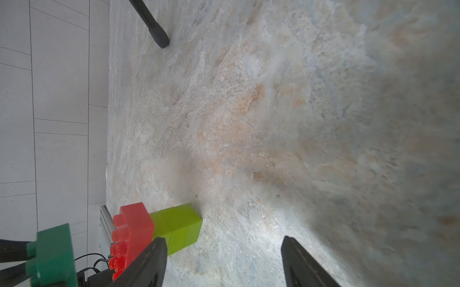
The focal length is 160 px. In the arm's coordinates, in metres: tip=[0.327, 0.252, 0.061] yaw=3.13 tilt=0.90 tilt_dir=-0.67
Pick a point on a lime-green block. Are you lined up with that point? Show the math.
Lime-green block: at (162, 231)
Spot straight below the gripper: (266, 221)
Error right in the image ≈ -0.088 m
Error up in the image ≈ -0.021 m
Image right, in the arm's axes = (cos(yaw), sin(yaw)) = (cos(3.13), sin(3.13)) = (-1.000, 0.012)
Image up, in the arm's axes = (-sin(yaw), cos(yaw)) = (-0.012, -1.000)
Move = error right × image right + error up × image up = -0.088 × (-1.000, 0.012) + (-0.021) × (-0.012, -1.000) = (0.088, 0.020) m
New position = tip + move = (0.327, 0.252) + (0.088, 0.020) = (0.415, 0.272) m
Length of the move = √(0.088² + 0.020²) = 0.090 m
Lined up (within 0.02 m)? 0.090 ≥ 0.02, so no
